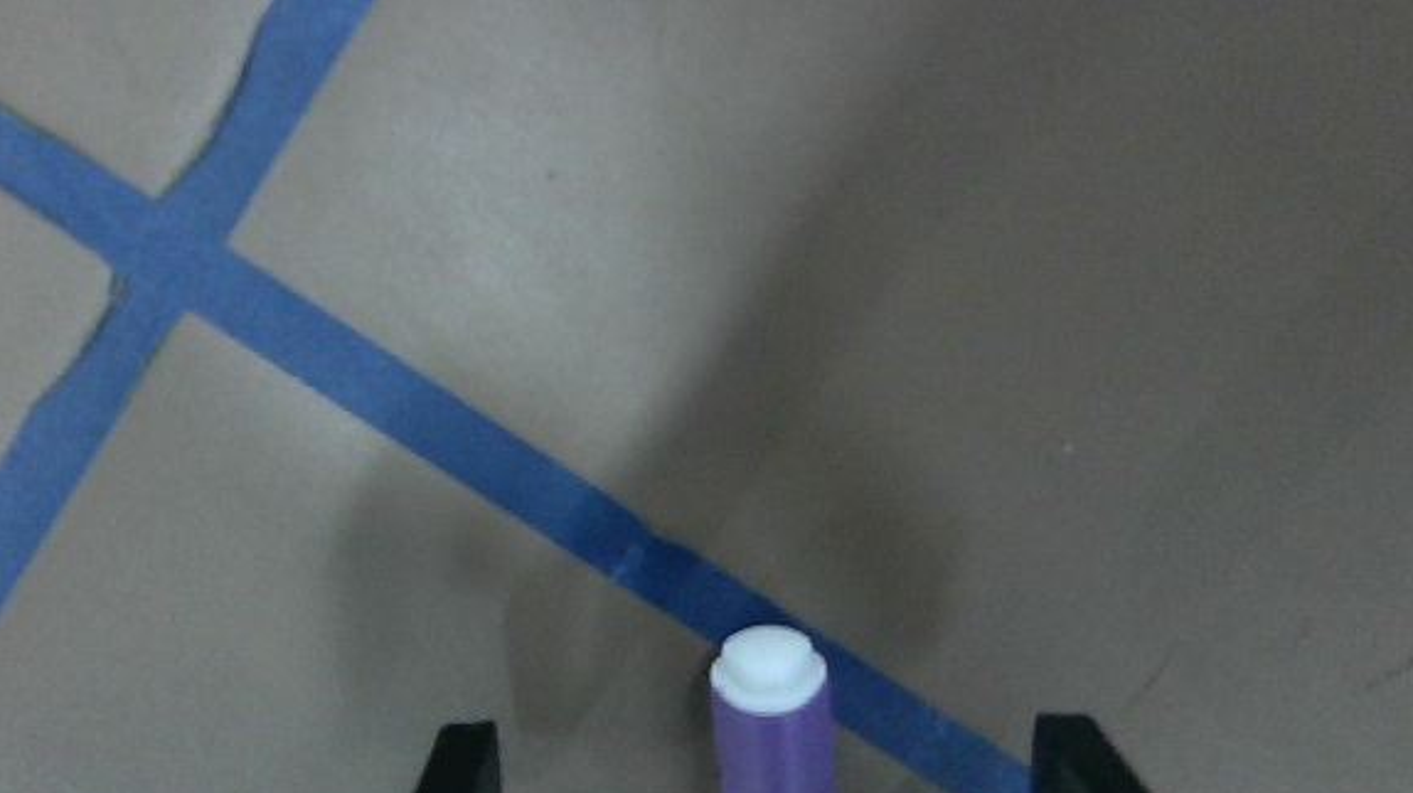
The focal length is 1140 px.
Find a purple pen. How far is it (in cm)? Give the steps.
Position in the image: (769, 673)
Opposite edges: (722, 788), (832, 782)
Span in the image = sqrt((832 - 722)^2 + (788 - 782)^2) = 110 px
True span: about 1.5 cm
Distance = focal length * true span / span in the image = 1140 * 1.5 / 110 = 15.5 cm
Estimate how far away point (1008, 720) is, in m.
0.162
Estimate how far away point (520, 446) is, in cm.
15.1
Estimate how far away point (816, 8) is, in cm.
13.7
